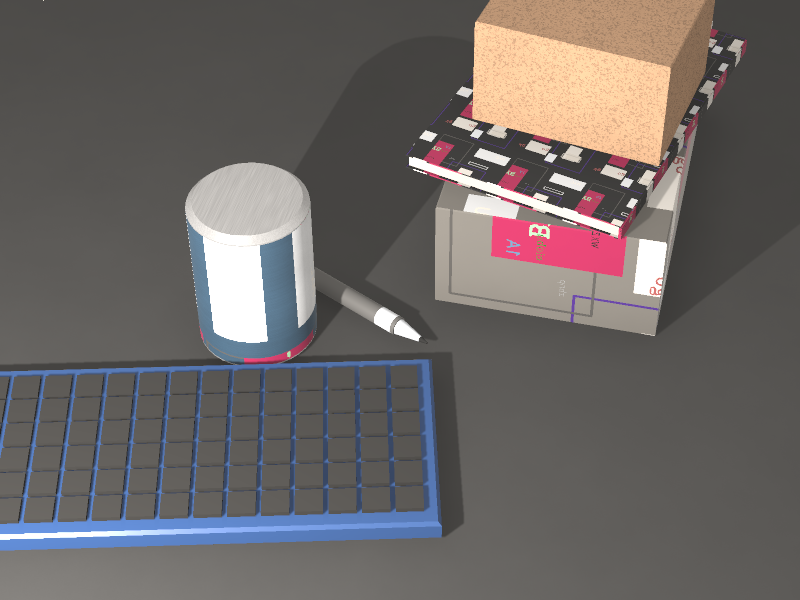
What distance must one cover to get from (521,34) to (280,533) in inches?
13.08

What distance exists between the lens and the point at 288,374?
1067 mm

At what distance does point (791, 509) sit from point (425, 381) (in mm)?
228

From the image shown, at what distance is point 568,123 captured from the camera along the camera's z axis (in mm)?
1096

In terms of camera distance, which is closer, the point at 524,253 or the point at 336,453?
the point at 336,453

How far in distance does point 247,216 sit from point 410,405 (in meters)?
0.148

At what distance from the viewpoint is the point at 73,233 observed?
118.6 cm

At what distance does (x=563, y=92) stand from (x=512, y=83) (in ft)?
0.109

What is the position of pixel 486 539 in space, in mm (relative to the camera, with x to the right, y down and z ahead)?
(49, 135, 997)

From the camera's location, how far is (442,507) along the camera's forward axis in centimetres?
101.4

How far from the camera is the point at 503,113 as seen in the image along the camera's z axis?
1112 mm

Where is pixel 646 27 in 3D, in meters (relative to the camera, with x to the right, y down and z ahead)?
(0.149, -0.165, 1.067)

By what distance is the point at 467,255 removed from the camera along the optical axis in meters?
1.102

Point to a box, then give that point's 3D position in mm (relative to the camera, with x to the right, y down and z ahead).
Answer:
(592, 70), at (116, -138, 1062)

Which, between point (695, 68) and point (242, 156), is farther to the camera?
point (242, 156)

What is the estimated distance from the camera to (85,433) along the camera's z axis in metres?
1.035

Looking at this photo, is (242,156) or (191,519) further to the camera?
(242,156)

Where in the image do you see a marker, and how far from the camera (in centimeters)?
(364,306), 111.7 centimeters

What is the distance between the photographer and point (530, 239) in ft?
3.544
